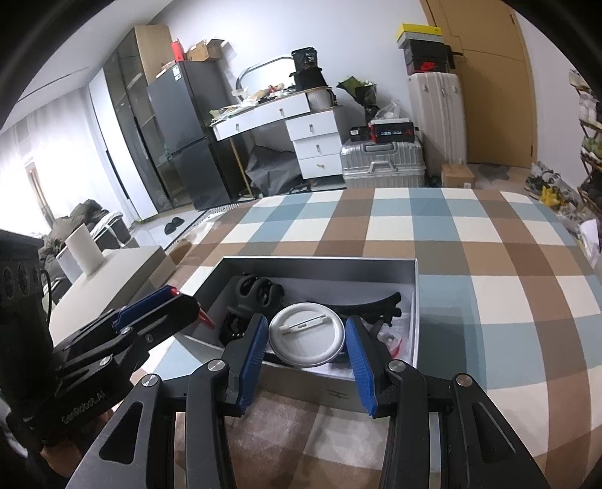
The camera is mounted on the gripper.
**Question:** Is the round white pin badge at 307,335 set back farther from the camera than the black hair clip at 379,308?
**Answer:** Nope

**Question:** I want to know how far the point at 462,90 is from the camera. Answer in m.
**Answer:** The camera is 1.122 m from the point at 462,90.

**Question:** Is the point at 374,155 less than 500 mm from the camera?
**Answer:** Nope

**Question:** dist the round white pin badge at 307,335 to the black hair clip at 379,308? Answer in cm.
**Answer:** approx 7.7 cm

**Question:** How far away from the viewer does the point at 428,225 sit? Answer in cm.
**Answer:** It's 29.0 cm away.

